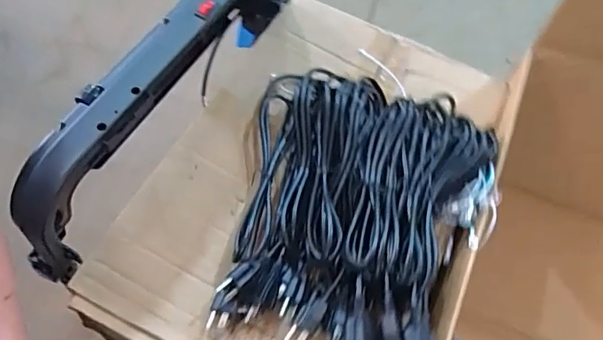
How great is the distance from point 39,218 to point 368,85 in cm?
41.5

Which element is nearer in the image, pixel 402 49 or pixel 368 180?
pixel 368 180

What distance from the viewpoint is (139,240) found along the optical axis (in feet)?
1.881

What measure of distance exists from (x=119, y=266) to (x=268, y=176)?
0.631 feet

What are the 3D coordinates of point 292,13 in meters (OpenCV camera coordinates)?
(-0.014, -0.238, 0.779)

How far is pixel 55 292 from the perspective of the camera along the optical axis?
1.289 meters

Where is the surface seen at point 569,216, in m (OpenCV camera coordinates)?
(0.466, 0.081, 0.887)

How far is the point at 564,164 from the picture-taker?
2.813 ft

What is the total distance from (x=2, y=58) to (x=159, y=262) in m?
1.874

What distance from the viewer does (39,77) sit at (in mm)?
2056

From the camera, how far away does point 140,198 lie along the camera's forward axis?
59.8cm

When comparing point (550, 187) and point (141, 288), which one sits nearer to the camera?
point (141, 288)

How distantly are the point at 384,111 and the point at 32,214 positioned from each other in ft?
1.367

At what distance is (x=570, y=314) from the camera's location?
828mm

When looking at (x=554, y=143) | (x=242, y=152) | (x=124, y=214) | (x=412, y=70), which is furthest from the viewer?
(x=554, y=143)

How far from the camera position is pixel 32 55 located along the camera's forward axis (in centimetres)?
207.9

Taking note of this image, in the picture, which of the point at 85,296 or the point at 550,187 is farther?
the point at 550,187

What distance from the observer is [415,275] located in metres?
0.520

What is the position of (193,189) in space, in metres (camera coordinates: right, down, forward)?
(-0.131, 0.024, 0.615)

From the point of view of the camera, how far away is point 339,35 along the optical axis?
2.540 feet

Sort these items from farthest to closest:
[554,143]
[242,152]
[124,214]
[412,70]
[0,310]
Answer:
[554,143], [412,70], [242,152], [124,214], [0,310]

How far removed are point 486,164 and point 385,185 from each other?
131 mm

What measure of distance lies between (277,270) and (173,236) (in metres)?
0.131
